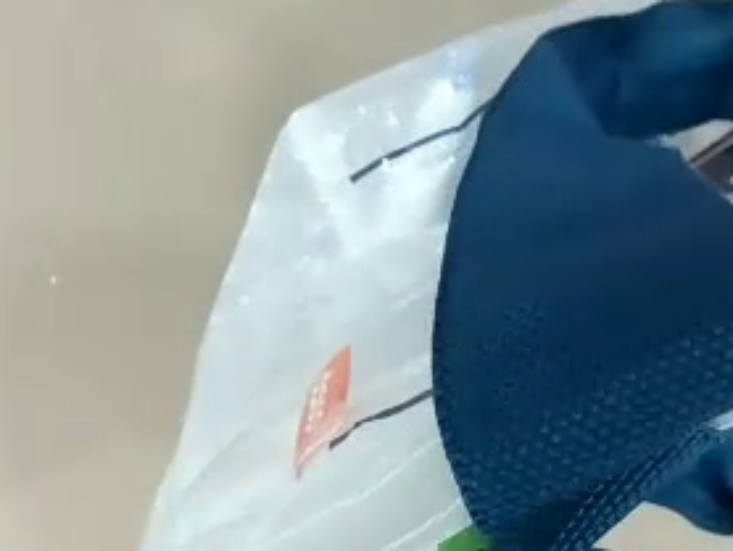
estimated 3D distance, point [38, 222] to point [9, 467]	0.112 metres
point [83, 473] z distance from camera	0.388 metres
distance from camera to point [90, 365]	0.376 metres
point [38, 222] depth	0.363 metres
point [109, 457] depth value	0.384 metres
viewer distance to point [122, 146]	0.356 metres
